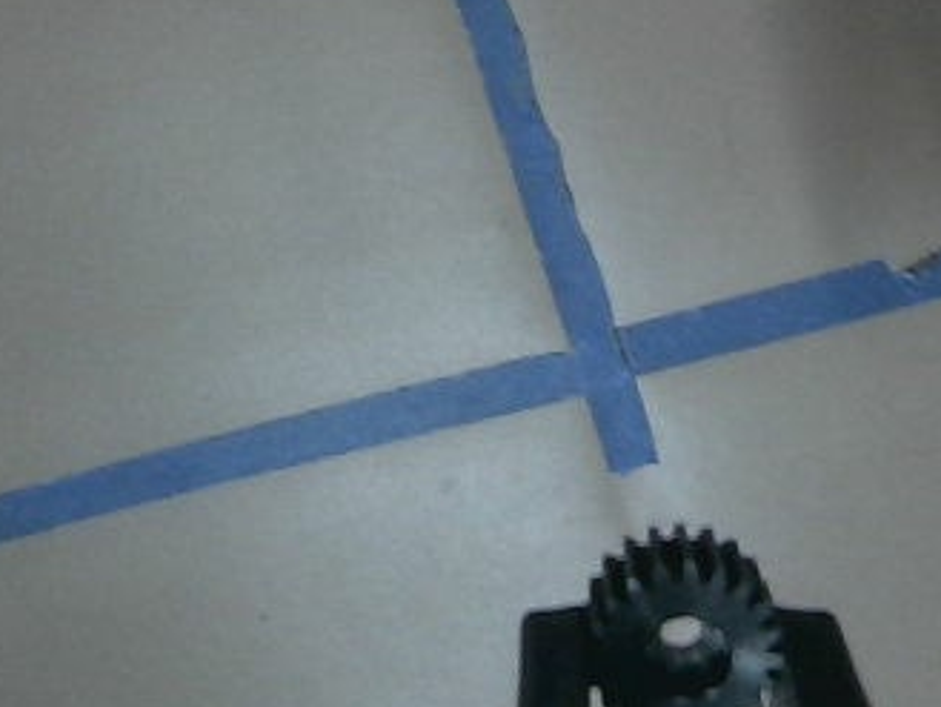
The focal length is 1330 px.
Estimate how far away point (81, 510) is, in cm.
27.1
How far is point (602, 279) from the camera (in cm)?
24.5
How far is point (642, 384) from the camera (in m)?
0.248
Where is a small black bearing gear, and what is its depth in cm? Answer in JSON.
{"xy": [679, 613], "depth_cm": 14.8}
